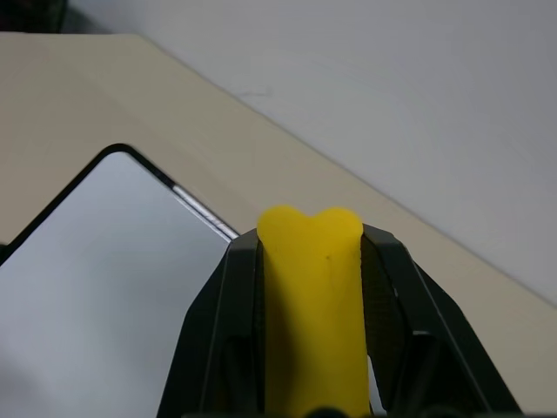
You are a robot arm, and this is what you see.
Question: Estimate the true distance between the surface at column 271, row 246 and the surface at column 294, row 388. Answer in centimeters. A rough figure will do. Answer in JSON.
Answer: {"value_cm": 3}

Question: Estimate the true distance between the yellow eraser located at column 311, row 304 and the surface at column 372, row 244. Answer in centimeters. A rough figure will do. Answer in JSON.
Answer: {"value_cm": 2}

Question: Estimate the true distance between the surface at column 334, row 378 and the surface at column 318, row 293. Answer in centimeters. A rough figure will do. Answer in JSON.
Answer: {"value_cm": 2}

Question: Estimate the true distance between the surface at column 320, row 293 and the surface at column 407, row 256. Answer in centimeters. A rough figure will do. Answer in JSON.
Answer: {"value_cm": 2}

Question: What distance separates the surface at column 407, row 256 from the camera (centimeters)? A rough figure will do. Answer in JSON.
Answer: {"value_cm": 7}

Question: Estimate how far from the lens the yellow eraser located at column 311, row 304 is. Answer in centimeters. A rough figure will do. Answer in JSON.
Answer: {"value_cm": 8}

